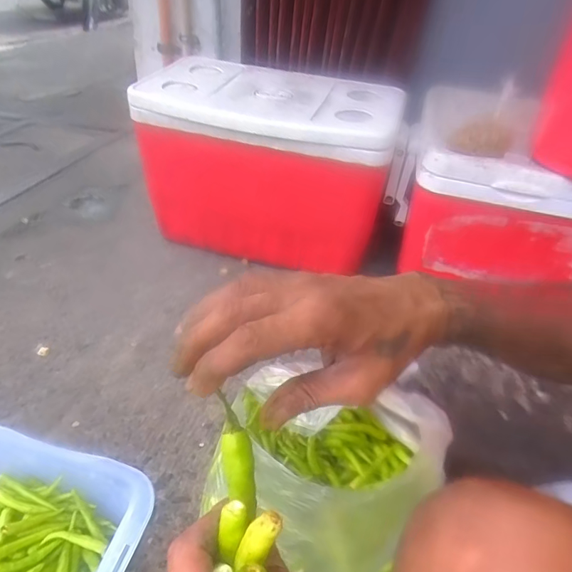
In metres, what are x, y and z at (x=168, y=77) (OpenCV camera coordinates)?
(-0.273, -0.485, 1.032)

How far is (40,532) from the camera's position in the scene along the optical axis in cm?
55.3

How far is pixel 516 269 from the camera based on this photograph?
2.947 feet

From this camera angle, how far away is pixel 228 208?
1086mm

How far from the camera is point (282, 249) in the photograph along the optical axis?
1167 mm

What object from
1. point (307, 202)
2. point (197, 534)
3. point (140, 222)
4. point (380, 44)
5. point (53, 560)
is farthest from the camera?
point (140, 222)

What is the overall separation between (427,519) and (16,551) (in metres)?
0.550

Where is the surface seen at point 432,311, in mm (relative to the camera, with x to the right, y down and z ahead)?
(87, 15, 261)

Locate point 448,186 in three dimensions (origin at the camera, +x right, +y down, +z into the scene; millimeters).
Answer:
(301, -184, 819)

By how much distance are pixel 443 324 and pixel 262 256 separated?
91.6 centimetres

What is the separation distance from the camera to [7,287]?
1029mm

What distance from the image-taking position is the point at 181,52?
136.3 centimetres

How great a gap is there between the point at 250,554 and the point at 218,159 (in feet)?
2.992

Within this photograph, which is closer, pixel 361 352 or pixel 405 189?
pixel 361 352

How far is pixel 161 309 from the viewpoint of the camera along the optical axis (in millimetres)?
1003

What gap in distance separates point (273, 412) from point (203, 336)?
0.055 meters

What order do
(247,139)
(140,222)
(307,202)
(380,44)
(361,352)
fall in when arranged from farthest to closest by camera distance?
(140,222) → (307,202) → (247,139) → (380,44) → (361,352)

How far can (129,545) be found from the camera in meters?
0.502

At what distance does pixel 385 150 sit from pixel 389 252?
33.0 cm

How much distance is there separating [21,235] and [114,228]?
0.230m

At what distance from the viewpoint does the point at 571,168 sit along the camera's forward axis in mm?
774

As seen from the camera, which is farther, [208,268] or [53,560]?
[208,268]

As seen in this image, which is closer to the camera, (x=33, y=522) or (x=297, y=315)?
(x=297, y=315)
